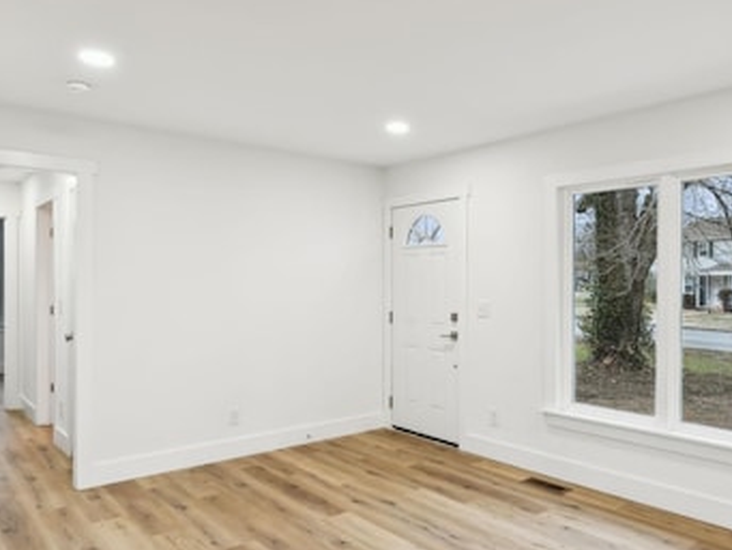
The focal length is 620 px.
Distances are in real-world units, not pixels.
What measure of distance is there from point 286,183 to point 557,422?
2891 mm

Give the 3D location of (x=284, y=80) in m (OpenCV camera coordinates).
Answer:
(-0.42, -1.05, 3.52)

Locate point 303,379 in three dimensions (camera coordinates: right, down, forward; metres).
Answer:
(-0.50, 0.90, 5.33)

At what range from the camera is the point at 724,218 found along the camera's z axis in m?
3.42

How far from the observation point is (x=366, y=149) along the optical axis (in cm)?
512

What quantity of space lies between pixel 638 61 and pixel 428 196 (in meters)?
2.50

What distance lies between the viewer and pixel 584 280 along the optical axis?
4.20 metres

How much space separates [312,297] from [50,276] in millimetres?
2723

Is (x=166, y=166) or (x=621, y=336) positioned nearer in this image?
(x=621, y=336)

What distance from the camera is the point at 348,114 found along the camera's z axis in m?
4.13

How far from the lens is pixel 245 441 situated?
4961 millimetres

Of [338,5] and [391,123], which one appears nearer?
[338,5]

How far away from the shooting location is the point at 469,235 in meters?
4.92

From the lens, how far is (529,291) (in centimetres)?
441

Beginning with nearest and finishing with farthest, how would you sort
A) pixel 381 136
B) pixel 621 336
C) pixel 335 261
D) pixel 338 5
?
pixel 338 5 → pixel 621 336 → pixel 381 136 → pixel 335 261

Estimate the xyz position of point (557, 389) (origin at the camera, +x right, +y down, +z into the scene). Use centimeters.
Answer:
(137, 82, 421)

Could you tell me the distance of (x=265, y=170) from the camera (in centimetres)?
517

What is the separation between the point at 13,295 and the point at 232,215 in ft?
11.9

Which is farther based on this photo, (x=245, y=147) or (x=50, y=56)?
(x=245, y=147)

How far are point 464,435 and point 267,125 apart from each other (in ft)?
9.13

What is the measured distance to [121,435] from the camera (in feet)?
14.7

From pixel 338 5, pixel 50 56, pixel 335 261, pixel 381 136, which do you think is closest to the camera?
pixel 338 5

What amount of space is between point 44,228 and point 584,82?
17.3 ft
